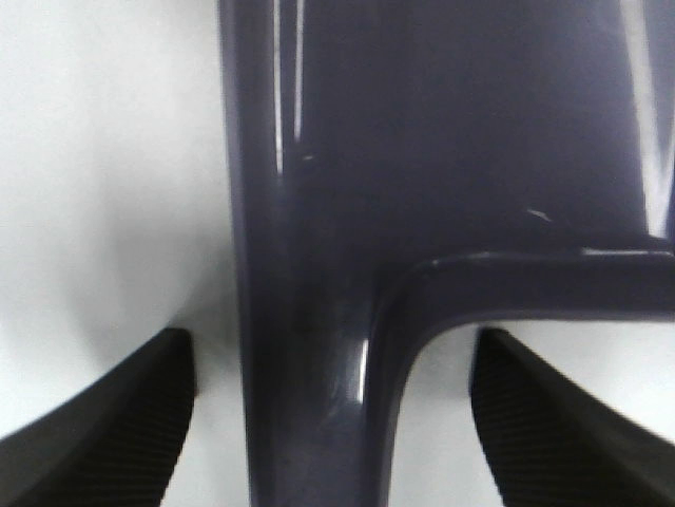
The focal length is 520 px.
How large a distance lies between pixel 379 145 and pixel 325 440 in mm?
69

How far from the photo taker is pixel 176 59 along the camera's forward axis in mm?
92

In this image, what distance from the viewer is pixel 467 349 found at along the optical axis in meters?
0.12

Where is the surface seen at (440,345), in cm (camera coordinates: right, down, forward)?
(2.4, 2.7, 12.2)

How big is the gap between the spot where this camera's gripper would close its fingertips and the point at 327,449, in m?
0.02

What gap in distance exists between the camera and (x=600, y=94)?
0.307ft

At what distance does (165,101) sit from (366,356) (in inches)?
2.56

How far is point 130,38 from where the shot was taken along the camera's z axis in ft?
0.31

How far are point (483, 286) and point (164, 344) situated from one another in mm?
65

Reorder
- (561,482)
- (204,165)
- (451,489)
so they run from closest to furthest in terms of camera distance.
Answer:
(561,482) → (204,165) → (451,489)

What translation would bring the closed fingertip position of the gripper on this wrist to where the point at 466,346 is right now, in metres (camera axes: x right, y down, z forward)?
(0.030, -0.005, 0.000)

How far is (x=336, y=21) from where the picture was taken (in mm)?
90

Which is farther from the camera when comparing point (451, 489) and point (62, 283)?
point (451, 489)

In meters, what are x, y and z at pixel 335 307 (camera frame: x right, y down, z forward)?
(0.000, 0.016, 0.108)

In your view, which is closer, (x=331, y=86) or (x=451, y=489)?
(x=331, y=86)

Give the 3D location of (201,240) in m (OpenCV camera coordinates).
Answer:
(-0.028, 0.002, 0.109)

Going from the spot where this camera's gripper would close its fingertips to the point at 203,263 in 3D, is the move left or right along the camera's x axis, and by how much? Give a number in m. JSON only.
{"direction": "left", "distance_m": 0.028}

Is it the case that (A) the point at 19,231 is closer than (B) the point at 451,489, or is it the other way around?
(A) the point at 19,231

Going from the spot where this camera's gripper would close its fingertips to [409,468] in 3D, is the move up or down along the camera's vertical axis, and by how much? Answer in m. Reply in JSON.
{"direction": "down", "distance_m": 0.030}

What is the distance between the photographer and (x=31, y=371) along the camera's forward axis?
12.1 centimetres

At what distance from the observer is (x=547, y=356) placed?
12.2 centimetres

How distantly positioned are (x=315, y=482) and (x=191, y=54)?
0.10 metres

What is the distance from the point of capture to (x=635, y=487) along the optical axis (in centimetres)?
6.4

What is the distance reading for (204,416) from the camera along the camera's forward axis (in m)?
0.13

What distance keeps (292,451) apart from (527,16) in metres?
0.10

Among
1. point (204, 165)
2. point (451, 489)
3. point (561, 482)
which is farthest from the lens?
point (451, 489)

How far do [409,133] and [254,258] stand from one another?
41mm
